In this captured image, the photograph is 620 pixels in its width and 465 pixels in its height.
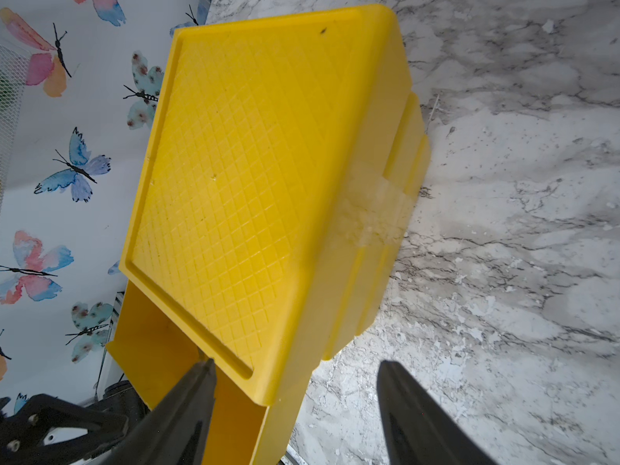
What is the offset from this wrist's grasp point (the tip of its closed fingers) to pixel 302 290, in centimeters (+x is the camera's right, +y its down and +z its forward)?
(0.3, -2.1, 4.5)

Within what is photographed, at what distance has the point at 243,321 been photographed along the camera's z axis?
0.16 m

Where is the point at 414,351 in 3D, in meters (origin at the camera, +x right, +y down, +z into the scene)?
(0.120, 0.130, 0.317)

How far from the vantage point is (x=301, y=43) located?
0.489 feet

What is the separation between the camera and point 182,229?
0.623ft

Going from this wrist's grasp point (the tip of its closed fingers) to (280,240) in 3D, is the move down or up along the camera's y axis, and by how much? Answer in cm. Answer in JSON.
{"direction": "up", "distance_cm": 4.6}

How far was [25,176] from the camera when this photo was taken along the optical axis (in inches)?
17.18

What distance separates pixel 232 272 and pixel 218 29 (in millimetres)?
163

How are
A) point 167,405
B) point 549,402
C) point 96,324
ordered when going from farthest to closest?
point 96,324 → point 549,402 → point 167,405

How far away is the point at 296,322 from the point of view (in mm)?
143

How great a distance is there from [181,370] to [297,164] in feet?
0.98

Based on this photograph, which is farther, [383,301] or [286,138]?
[383,301]

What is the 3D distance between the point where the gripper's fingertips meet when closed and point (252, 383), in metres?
0.07

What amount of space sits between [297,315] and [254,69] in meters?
0.14

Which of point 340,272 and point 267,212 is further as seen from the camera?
point 340,272

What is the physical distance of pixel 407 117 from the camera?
0.19 m

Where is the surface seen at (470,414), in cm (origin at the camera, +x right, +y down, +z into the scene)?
(16.6, 17.8, 28.9)

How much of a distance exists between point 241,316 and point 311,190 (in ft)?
0.27

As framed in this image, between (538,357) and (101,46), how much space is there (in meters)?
0.79

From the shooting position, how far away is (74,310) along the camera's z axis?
0.56 meters

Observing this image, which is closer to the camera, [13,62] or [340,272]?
[340,272]

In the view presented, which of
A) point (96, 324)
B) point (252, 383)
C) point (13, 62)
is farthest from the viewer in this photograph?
point (96, 324)

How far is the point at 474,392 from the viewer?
0.29 meters

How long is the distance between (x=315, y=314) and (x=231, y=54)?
0.17 metres

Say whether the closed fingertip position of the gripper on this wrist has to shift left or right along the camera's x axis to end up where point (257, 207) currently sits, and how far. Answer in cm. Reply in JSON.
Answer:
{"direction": "left", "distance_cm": 2.5}

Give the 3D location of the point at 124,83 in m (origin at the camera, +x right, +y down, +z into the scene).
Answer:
(-0.395, -0.294, 0.518)

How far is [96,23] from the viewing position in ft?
1.48
